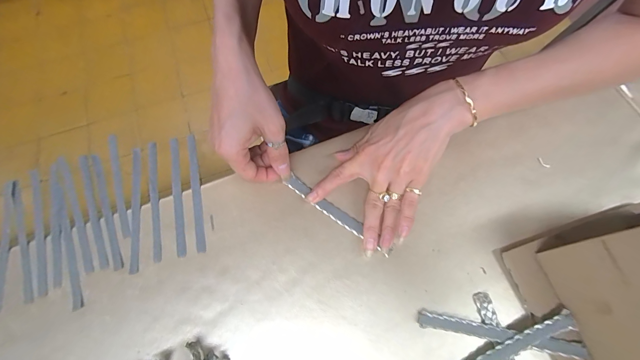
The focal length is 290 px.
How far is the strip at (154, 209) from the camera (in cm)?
30.4
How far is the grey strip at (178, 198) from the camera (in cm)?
30.7
